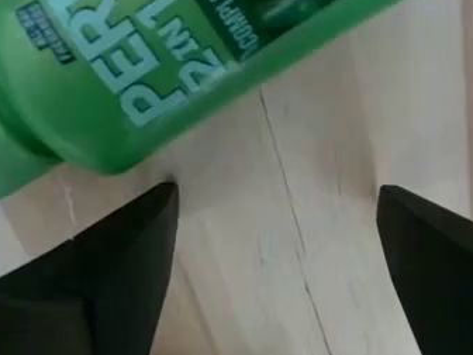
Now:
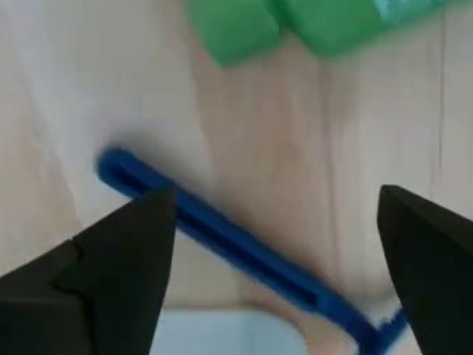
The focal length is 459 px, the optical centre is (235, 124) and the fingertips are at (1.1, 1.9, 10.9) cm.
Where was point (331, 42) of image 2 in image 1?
[104, 165]
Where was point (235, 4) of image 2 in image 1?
out of view
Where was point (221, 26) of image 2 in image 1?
out of view
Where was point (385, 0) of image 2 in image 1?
[141, 114]
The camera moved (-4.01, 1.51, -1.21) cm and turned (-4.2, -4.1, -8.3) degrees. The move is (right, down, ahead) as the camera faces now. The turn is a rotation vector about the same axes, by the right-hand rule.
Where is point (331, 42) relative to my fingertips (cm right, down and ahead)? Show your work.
Match in image 1: (104, 165)
Lens distortion: small
Without the rotation = (104, 165) rotated by (4.2, 4.1, 8.3) degrees = (137, 114)
Disparity in x = 137 - 331 = -194 px
Pixels from centre = 137 - 235 = -98 px
Depth = (focal length * move right - pixels from centre * move ahead) / disparity = (459 * (-4.01) - (-98) * (-1.21)) / (-194) = (-1840.59 - 118.58) / (-194) = -1959.17 / (-194) = 10.1 cm
Right of the camera = (x - centre x) * depth / focal length = (331 - 235) * 10.1 / 459 = 2.1 cm
Down from the camera = (y - centre y) * depth / focal length = (42 - 124) * 10.1 / 459 = -1.8 cm
Offset = (right, down, depth) - fingertips = (2.1, -1.8, 10.1) - (1.1, 1.9, 10.9) = (1.0, -3.7, -0.8) cm
Between the fingers? no
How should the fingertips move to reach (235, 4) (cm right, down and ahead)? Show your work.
Match in image 1: out of view, so can't triangulate
Depth ~ 9.9 cm
Right of the camera = (x - centre x) * depth / focal length = (235 - 235) * 9.9 / 459 = 0.0 cm
Down from the camera = (y - centre y) * depth / focal length = (4 - 124) * 9.9 / 459 = -2.6 cm
Offset = (right, down, depth) - fingertips = (0.0, -2.6, 9.9) - (1.1, 1.9, 10.9) = (-1.1, -4.5, -1.0) cm
Between the fingers? no
